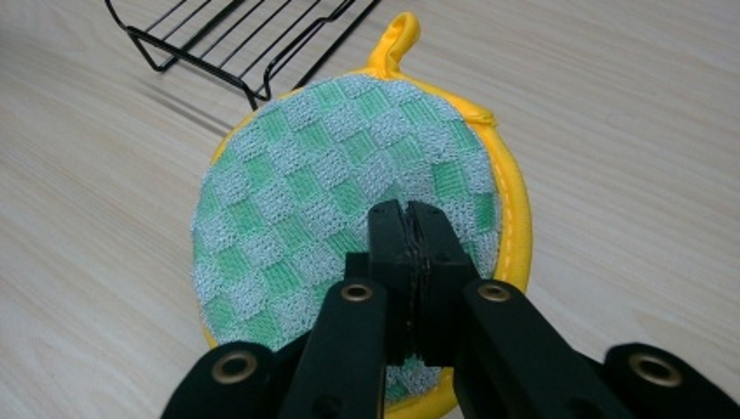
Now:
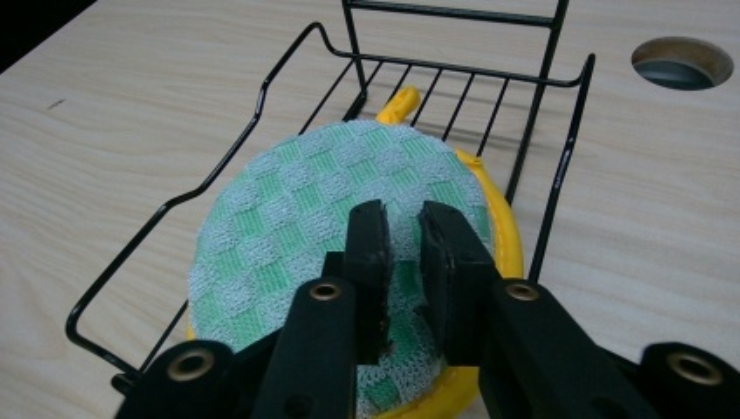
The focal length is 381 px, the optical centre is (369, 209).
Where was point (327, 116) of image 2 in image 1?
out of view
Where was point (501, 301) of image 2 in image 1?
on the gripper
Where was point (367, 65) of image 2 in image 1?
out of view
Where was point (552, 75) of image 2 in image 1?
out of view
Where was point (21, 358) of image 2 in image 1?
[57, 50]
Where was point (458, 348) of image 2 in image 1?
on the gripper
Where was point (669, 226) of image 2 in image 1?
[442, 38]
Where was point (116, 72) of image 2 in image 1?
out of view
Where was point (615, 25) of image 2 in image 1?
out of view
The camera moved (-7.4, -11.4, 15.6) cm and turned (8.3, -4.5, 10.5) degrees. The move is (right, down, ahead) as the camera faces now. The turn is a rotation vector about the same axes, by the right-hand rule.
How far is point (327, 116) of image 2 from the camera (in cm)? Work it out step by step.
In image 1: out of view, so can't triangulate
Estimated depth: about 25.1 cm
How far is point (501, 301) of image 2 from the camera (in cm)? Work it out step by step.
In image 1: it moves with the camera, so can't triangulate
Estimated depth: about 6.5 cm
